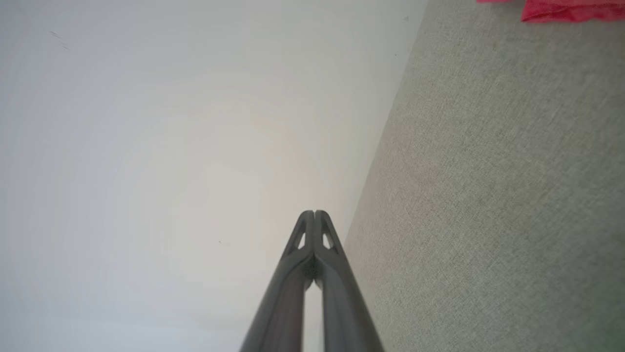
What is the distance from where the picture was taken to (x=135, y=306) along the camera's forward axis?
36.88 inches

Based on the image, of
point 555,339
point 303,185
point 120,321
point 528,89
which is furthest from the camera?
point 120,321

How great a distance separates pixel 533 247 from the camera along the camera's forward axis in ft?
0.418

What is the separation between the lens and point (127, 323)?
3.266ft

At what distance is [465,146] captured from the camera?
186 millimetres

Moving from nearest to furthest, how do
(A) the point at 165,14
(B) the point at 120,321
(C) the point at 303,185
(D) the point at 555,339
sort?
(D) the point at 555,339
(A) the point at 165,14
(C) the point at 303,185
(B) the point at 120,321

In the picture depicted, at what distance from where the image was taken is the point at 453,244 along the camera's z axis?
185 mm

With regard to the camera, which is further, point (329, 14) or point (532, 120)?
point (329, 14)

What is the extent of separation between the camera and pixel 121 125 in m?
0.571

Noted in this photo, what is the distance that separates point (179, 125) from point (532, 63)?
63.0cm

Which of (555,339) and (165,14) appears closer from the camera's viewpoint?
(555,339)

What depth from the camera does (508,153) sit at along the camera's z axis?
0.148 meters

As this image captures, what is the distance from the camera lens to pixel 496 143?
0.158 metres

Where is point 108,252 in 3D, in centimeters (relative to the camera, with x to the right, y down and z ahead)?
(-67.2, 25.8, 78.2)

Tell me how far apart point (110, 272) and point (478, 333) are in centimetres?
109.0

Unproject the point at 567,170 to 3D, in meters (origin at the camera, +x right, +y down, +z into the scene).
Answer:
(0.128, -0.002, 0.115)

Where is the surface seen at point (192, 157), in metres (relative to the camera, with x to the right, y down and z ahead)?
(-0.306, -0.045, 0.622)

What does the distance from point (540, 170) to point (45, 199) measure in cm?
104.9

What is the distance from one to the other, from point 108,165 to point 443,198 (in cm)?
77.4

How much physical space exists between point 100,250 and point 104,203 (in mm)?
215

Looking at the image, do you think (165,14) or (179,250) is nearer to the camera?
(165,14)

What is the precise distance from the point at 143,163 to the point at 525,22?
751 millimetres

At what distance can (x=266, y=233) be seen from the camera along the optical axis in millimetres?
763
